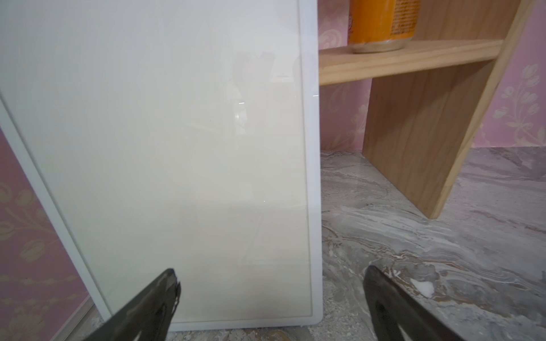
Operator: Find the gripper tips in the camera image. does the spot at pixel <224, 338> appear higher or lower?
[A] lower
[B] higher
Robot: [A] lower
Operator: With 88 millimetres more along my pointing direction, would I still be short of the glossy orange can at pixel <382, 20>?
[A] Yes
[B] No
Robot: [A] Yes
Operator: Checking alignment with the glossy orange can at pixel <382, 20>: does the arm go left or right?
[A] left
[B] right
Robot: [B] right
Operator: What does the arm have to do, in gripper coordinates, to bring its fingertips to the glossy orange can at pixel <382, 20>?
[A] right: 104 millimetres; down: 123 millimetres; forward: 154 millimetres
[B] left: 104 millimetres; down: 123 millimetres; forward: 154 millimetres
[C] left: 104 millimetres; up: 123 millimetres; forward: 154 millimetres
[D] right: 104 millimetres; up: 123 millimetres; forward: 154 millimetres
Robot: [D] right: 104 millimetres; up: 123 millimetres; forward: 154 millimetres
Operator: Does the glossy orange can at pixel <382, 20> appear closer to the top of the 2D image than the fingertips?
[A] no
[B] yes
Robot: [B] yes
